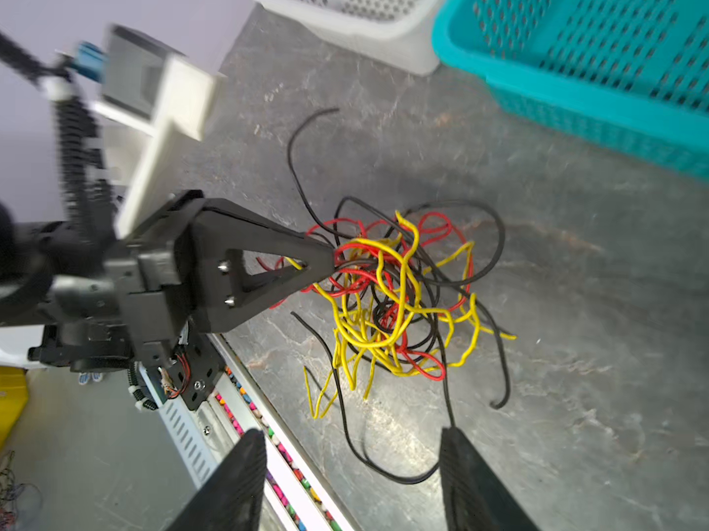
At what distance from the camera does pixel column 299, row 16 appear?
32.1 centimetres
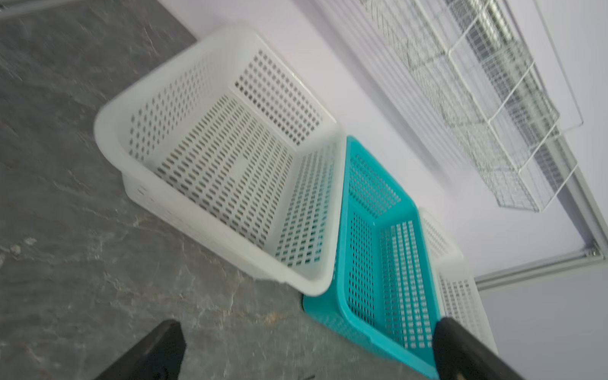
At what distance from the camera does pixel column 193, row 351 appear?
26.4 centimetres
